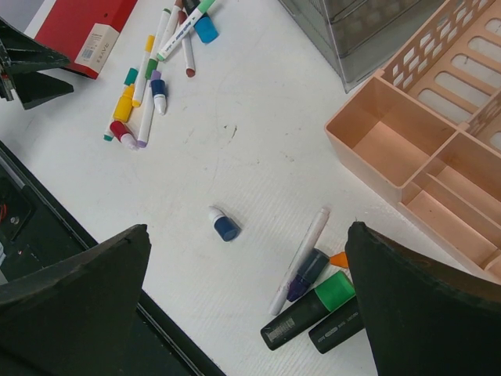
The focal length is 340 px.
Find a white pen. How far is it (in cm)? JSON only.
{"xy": [317, 225], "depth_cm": 35.7}
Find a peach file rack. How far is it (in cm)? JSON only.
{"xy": [453, 132], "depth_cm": 25.6}
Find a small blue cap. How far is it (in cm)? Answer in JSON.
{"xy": [207, 31], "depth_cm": 47.9}
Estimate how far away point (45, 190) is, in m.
0.556
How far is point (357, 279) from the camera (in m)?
0.135
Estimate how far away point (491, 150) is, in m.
0.234
